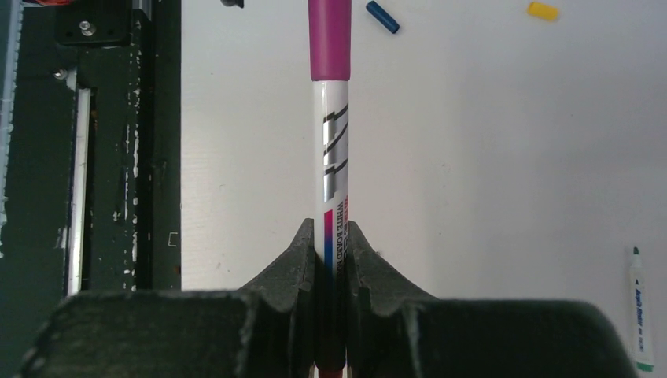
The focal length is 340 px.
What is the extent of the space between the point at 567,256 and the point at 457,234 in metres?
0.11

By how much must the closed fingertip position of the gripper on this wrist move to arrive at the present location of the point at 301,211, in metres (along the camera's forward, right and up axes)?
(0.178, -0.032, -0.004)

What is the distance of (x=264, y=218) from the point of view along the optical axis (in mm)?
324

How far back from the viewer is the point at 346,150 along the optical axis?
0.10 metres

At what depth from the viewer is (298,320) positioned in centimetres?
6.0

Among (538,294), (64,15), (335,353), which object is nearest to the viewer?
(335,353)

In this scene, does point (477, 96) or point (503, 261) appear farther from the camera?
point (477, 96)

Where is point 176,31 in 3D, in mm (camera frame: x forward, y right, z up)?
(360, -171, 168)

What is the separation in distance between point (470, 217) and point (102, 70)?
0.40 m

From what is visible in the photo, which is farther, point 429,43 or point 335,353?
point 429,43

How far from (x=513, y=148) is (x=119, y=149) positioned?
0.40 meters

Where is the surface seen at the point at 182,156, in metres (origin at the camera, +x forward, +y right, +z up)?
(0.332, -0.152, 0.032)

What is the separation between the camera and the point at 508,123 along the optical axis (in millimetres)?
354

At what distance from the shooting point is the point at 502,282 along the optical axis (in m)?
0.32

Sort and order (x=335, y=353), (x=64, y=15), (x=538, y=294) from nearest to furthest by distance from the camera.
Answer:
(x=335, y=353) < (x=538, y=294) < (x=64, y=15)

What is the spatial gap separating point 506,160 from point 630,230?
14.1 cm

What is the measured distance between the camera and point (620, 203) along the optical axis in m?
0.34

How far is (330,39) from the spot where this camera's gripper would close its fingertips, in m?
0.08

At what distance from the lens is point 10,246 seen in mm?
304

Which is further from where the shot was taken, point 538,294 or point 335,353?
point 538,294

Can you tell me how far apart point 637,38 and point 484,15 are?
177 millimetres

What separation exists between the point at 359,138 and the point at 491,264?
0.18 meters

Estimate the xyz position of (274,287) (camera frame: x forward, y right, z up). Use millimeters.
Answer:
(80, -14, -23)

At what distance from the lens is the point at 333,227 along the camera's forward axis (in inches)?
3.90

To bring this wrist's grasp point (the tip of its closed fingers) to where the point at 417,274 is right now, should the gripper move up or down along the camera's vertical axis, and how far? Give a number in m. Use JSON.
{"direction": "down", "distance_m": 0.064}

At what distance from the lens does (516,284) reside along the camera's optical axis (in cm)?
32.3

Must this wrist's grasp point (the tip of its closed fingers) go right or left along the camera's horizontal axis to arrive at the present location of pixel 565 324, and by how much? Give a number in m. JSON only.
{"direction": "right", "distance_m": 0.024}
